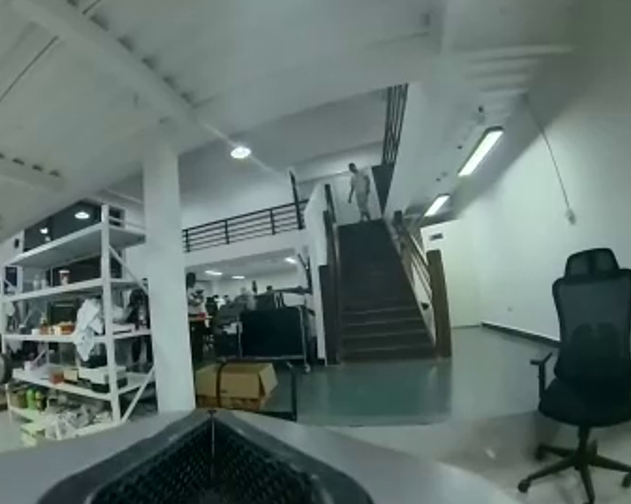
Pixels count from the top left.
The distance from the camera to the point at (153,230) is 2081 mm.
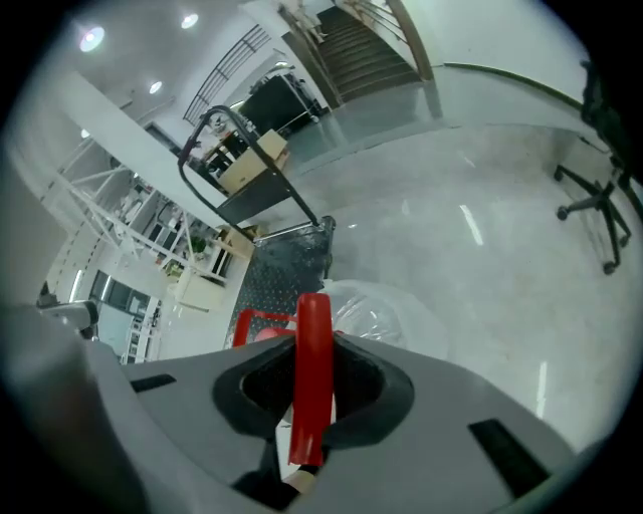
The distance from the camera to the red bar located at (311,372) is 76 mm.
